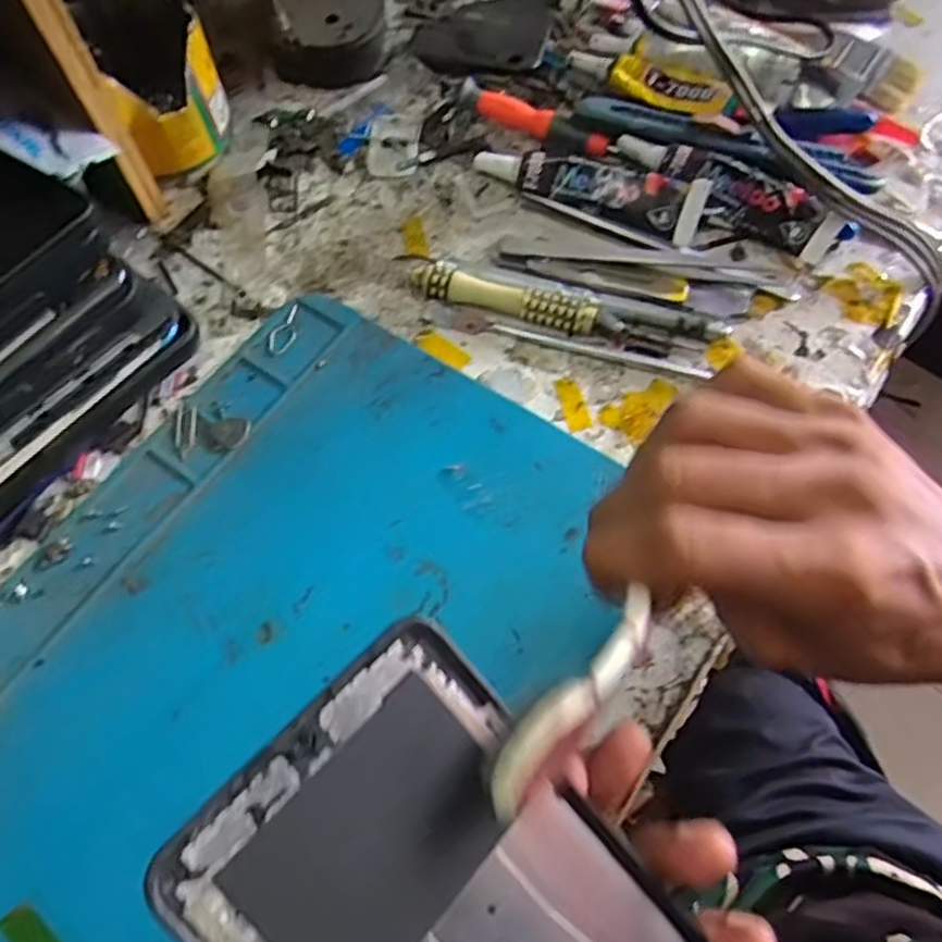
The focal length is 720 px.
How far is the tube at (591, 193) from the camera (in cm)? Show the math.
Endpoints: (473, 166), (704, 208)
True size ≈ 11.1 cm
Size in the image = √((704 − 473)² + (208 − 166)²) = 235 px
Depth = focal length × true size / size in the image = 720 × 11.1 / 235 = 34.0 cm
